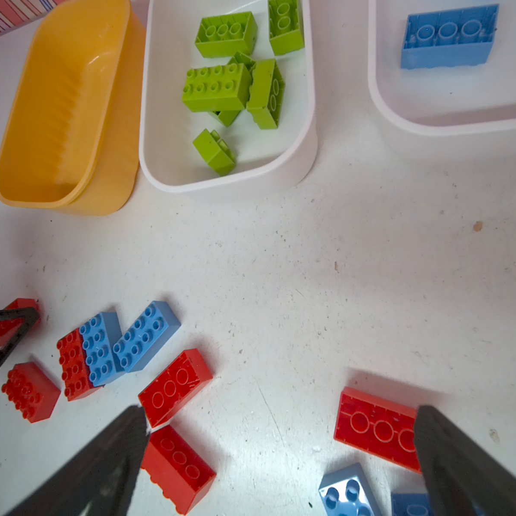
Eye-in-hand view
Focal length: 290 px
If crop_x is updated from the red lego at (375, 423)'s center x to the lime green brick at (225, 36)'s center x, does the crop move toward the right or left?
left
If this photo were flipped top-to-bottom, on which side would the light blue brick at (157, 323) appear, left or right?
left
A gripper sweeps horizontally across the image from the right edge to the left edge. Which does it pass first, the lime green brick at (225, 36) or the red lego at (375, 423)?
the red lego
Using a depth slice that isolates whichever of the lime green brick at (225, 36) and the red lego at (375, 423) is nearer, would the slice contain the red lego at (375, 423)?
yes
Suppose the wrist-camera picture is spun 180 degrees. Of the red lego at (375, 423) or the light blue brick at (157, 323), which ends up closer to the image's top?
the red lego
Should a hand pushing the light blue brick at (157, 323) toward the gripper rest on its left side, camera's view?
yes
